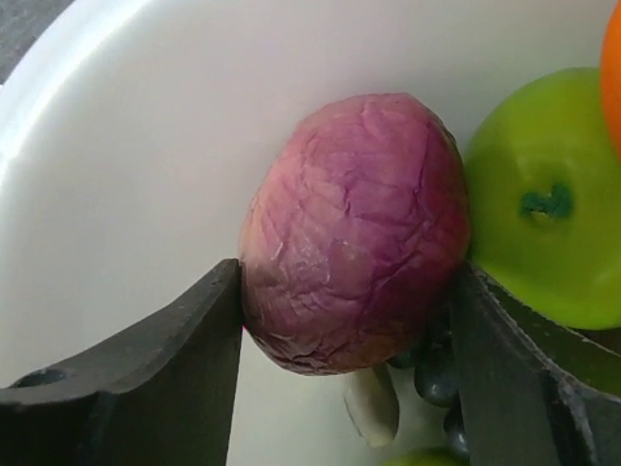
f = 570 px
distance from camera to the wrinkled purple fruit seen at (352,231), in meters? 0.119 meters
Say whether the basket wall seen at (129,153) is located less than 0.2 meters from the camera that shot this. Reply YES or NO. YES
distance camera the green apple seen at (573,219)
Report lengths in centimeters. 13.5 centimeters
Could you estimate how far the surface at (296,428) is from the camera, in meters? 0.207 meters
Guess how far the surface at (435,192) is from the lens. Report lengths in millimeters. 124 millimeters
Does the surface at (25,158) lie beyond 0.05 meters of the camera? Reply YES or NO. YES
